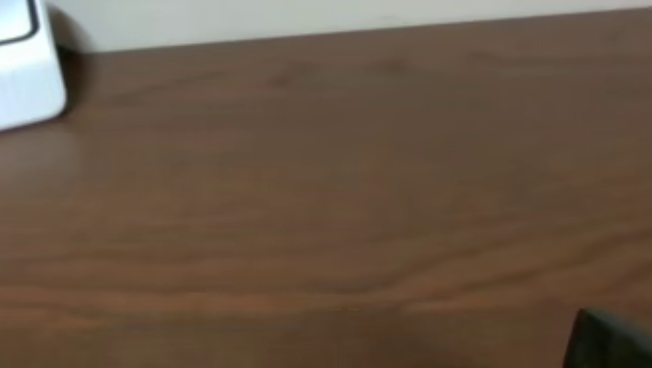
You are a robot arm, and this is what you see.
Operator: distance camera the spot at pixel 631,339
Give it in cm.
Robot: Approx. 9.0 centimetres.
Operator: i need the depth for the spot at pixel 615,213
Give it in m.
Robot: Approx. 0.379 metres.
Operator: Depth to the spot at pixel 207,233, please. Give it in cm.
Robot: Approx. 36.9 centimetres.
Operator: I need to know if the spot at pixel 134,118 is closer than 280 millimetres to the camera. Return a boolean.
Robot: False
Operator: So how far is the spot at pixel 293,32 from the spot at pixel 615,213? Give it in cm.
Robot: Approx. 32.8 centimetres.
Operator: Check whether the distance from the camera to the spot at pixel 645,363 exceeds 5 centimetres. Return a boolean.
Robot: True
